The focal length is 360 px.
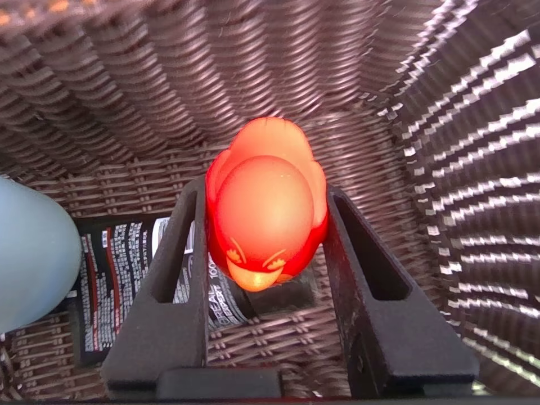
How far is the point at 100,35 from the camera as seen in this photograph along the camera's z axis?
0.12 m

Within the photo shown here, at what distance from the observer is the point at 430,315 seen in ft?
0.26

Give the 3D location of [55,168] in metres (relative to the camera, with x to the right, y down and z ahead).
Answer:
(-0.123, -0.020, 0.197)

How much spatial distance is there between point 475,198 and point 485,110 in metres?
0.04

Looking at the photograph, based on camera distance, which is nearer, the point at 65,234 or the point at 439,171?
the point at 65,234

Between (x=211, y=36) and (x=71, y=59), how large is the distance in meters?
0.05

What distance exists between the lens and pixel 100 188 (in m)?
0.20

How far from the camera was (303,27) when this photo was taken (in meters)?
0.15

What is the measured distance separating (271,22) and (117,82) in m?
0.07

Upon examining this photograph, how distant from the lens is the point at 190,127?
19.2cm

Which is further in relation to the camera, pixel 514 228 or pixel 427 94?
pixel 427 94

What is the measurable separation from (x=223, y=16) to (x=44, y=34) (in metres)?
0.06

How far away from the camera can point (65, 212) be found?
6.90 inches

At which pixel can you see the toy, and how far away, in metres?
(265,207), 0.088 metres

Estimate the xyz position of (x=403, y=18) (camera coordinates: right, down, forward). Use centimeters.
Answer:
(5.4, -7.6, 15.5)

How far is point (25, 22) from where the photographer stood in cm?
11.3

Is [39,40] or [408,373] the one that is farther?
[39,40]

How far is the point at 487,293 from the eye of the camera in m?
0.17
